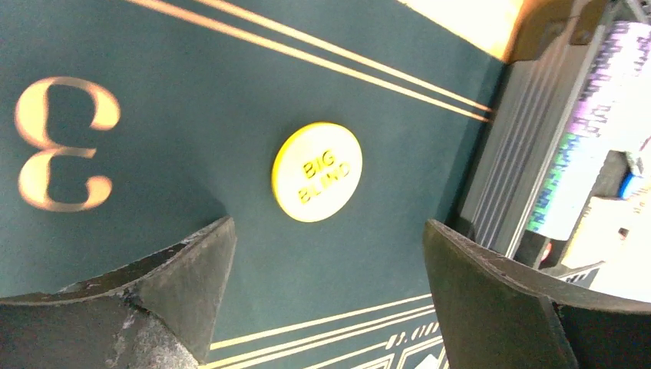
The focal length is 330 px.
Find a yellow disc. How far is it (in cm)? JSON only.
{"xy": [317, 164], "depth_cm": 16.1}
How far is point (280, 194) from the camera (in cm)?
15.5
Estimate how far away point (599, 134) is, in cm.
20.5
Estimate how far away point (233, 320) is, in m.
0.17
